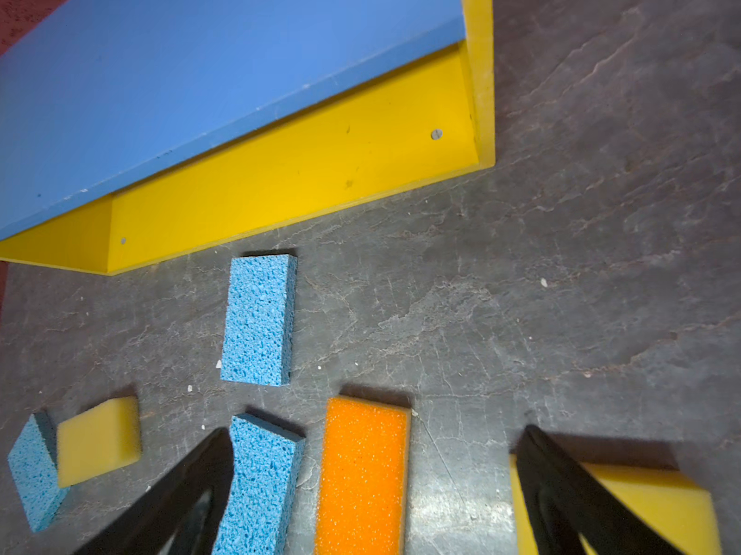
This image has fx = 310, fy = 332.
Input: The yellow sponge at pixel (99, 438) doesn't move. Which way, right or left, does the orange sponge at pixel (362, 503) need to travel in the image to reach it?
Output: left
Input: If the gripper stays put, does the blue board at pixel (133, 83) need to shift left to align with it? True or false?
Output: false
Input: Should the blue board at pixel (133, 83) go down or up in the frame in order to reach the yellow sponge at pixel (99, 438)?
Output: down
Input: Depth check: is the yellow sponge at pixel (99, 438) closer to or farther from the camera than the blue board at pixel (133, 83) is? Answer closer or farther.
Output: farther
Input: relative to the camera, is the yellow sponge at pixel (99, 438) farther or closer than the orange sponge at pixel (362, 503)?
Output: farther
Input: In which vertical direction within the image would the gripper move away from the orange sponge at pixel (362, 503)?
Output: up
